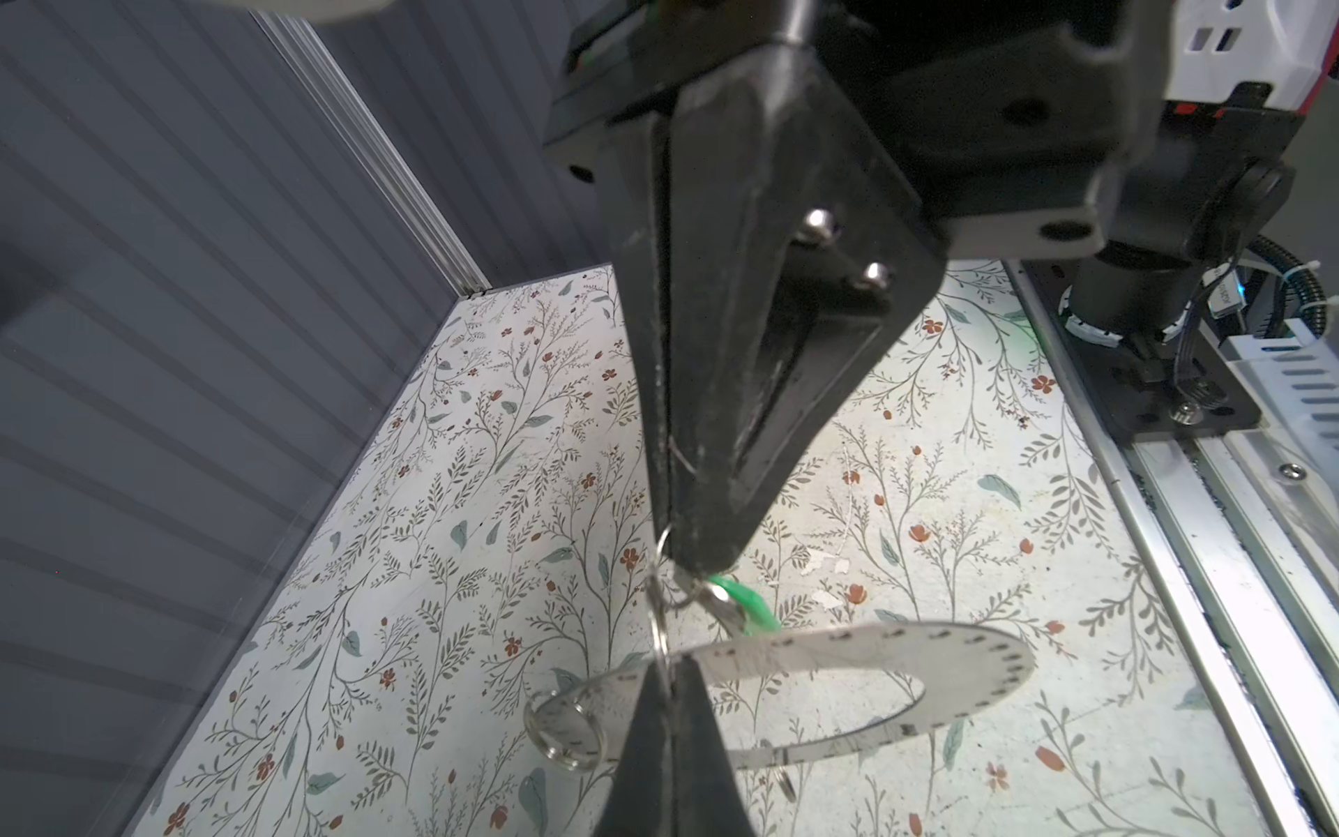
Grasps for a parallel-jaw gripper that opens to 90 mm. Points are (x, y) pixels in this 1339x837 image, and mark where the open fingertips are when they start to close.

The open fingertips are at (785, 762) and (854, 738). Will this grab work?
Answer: No

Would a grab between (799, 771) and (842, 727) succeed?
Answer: No

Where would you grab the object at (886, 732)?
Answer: [[812, 714], [831, 787]]

